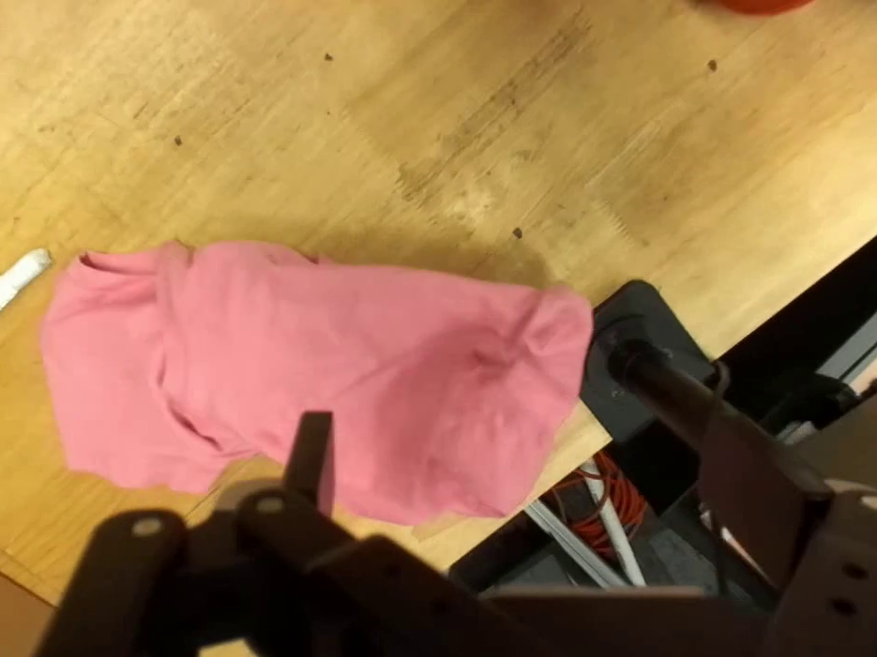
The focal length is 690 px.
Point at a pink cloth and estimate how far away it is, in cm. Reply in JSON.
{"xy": [215, 338], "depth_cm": 36.7}
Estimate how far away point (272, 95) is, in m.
0.370
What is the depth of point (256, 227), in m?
0.390
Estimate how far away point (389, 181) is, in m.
0.389
